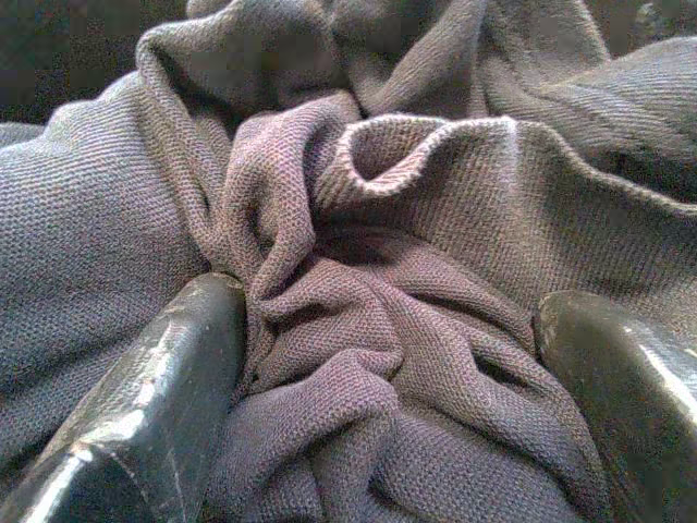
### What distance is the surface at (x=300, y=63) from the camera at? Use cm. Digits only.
9.9

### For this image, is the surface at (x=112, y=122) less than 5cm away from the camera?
no

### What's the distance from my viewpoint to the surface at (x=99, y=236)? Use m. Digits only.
0.087

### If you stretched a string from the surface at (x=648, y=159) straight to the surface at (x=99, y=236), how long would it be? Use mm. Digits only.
115

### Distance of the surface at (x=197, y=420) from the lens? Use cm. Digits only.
6.8

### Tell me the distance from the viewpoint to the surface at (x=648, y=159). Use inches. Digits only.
3.7

